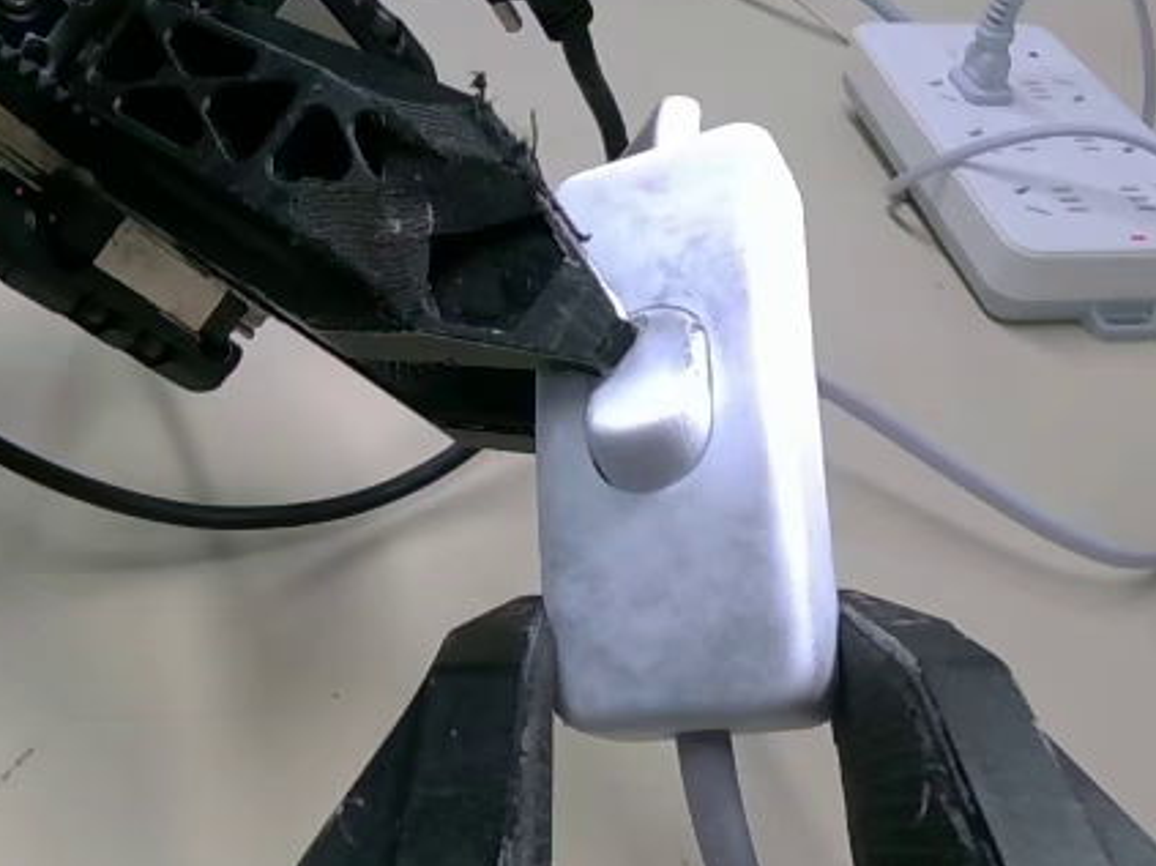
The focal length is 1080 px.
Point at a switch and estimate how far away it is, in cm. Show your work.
Pixel: (684, 506)
Endpoints: (536, 430), (817, 405)
Size in pixels = √((817 − 536)² + (430 − 405)²) = 282 px
Physical size ≈ 2.5 cm
Distance from the camera = focal length × physical size / size in pixels = 1080 × 2.5 / 282 = 9.6 cm
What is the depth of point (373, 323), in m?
0.103
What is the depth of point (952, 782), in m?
0.068
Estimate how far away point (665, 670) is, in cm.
9.0
